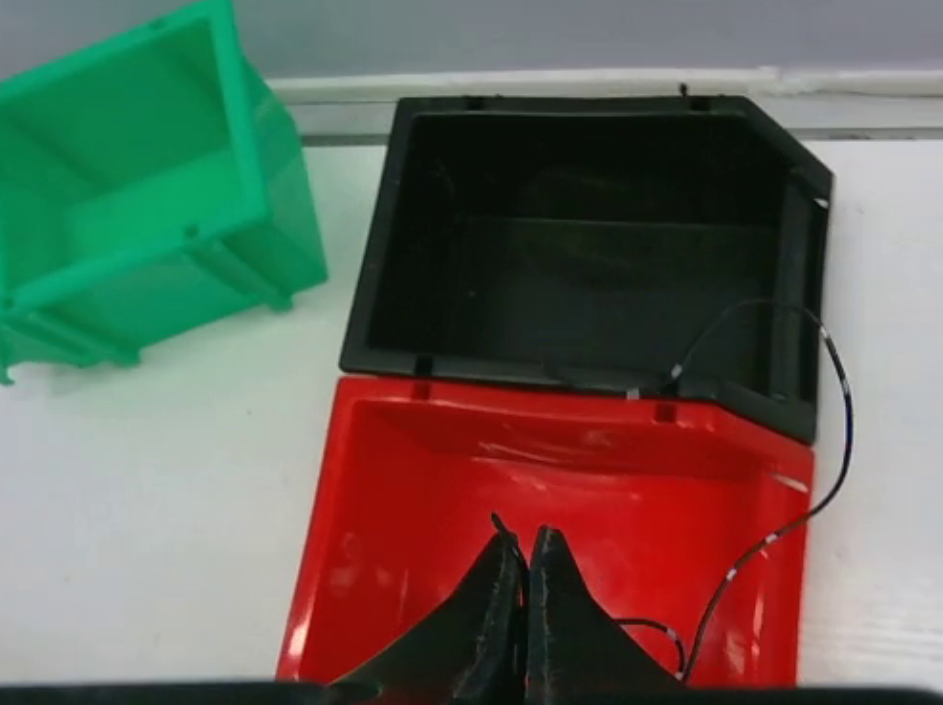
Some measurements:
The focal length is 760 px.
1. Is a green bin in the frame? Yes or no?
yes
